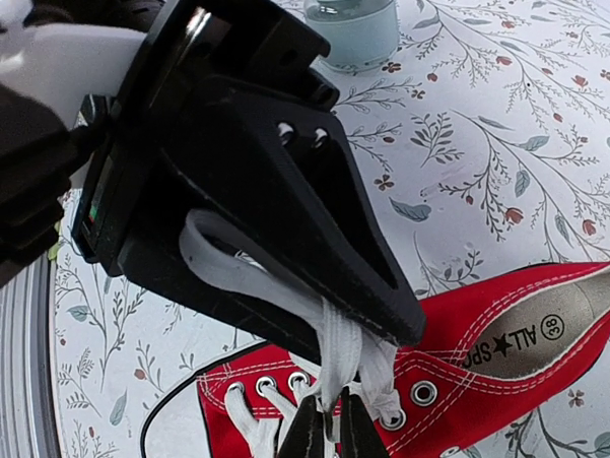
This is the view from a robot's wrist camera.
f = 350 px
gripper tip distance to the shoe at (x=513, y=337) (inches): 4.0
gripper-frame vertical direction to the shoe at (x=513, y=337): down
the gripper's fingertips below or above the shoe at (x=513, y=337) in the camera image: below
